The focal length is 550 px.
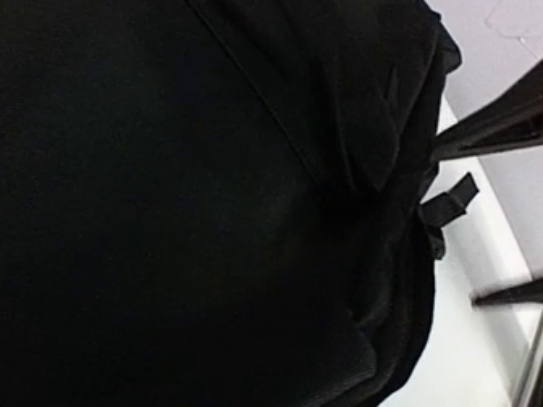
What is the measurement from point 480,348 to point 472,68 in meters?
0.33

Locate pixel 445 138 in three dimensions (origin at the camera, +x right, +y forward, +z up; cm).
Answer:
(7.2, 22.0, 2.7)

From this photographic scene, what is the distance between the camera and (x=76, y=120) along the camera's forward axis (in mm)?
212

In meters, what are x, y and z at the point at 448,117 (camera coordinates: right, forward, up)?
(0.210, 0.627, 0.103)

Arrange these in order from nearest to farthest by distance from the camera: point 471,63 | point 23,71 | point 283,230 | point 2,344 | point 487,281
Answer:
1. point 2,344
2. point 23,71
3. point 283,230
4. point 487,281
5. point 471,63

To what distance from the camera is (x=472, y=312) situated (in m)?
0.49

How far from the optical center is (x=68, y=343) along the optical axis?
186 mm

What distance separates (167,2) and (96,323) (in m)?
0.16

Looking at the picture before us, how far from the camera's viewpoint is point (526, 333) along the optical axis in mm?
571

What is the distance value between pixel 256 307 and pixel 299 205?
63 mm

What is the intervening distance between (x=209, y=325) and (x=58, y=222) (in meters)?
0.08

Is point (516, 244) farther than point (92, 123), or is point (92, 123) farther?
point (516, 244)

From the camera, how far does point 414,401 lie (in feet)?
1.25

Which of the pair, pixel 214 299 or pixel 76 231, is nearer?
pixel 76 231

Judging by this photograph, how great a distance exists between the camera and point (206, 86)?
26.5 centimetres

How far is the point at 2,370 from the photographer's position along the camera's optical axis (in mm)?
165

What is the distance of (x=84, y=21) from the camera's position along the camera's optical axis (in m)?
0.23

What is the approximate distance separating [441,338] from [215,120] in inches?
11.26

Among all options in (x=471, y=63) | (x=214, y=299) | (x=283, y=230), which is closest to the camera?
(x=214, y=299)

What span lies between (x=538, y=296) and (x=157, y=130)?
6.83 inches

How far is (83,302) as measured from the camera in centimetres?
19.4

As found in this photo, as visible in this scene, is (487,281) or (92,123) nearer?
(92,123)

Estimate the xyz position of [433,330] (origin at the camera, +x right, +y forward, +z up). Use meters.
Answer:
(0.135, 0.432, -0.102)
